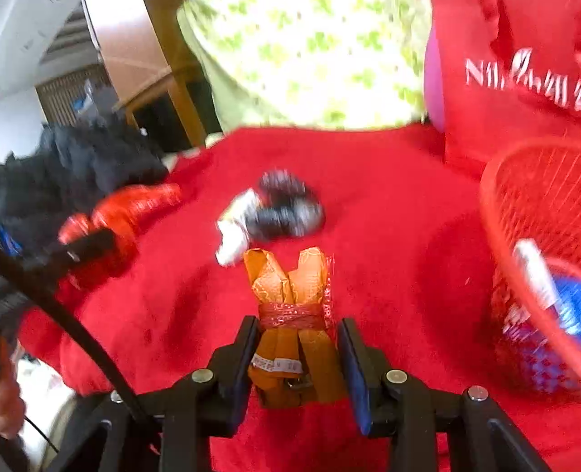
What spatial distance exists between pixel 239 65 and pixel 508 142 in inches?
39.40

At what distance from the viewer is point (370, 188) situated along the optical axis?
0.454m

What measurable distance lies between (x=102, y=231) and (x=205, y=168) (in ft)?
2.196

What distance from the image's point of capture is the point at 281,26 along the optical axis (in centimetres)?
87.8

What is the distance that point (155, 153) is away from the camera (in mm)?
993

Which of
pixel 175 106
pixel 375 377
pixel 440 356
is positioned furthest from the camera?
pixel 175 106

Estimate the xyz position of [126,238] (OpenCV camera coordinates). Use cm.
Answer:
(-12.8, 0.0, 19.0)

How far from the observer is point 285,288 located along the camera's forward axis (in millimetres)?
127

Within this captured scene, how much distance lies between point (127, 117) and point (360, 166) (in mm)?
1165

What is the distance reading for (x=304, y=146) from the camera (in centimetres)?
75.2

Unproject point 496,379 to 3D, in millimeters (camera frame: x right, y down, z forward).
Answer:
(171, 117, 161)

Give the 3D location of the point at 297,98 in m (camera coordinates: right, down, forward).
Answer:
(0.024, -0.497, 0.919)

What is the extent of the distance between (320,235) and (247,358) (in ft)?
1.001

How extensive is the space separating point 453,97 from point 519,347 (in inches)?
15.13

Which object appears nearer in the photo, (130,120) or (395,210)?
(395,210)

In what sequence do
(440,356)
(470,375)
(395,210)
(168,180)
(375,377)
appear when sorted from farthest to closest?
1. (168,180)
2. (395,210)
3. (440,356)
4. (470,375)
5. (375,377)

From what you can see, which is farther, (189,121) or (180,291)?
(189,121)

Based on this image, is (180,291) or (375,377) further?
(180,291)

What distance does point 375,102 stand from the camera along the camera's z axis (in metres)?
0.841

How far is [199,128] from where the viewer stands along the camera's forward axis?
43.83 inches

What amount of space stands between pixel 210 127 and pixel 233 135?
1.476ft

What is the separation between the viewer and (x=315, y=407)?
0.208 m

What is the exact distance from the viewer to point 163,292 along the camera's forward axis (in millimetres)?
416
